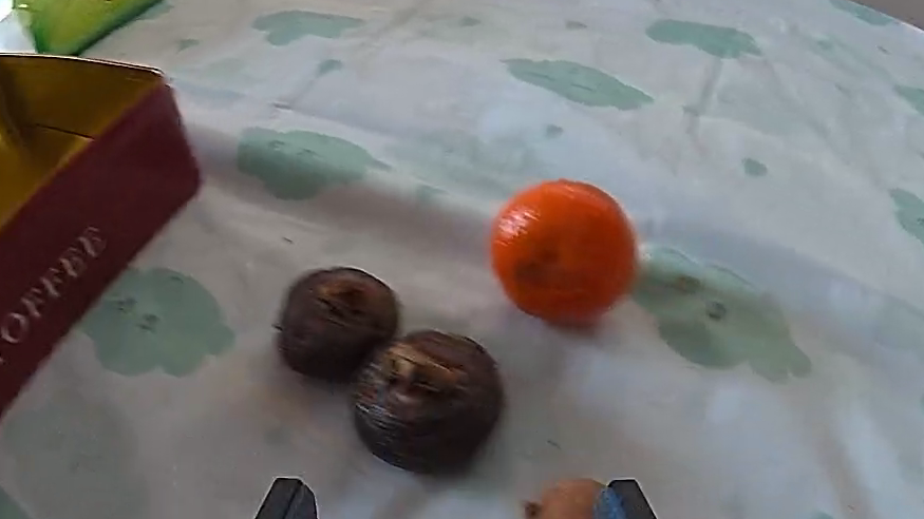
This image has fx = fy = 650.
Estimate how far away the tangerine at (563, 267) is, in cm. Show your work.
Physical span ≈ 4.2 cm
Edges: (563, 179), (563, 324)
Apparent span = 324 - 179 = 145 px
Distance = focal length · physical span / apparent span = 650 · 4.2 / 145 = 18.8 cm
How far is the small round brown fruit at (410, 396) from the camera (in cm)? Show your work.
Physical span ≈ 3.8 cm
Edges: (355, 383), (498, 419)
Apparent span = √((498 - 355)² + (419 - 383)²) = 147 px
Distance = focal length · physical span / apparent span = 650 · 3.8 / 147 = 16.8 cm
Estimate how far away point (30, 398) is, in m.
0.185
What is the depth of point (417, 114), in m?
0.271
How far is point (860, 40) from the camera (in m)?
0.337
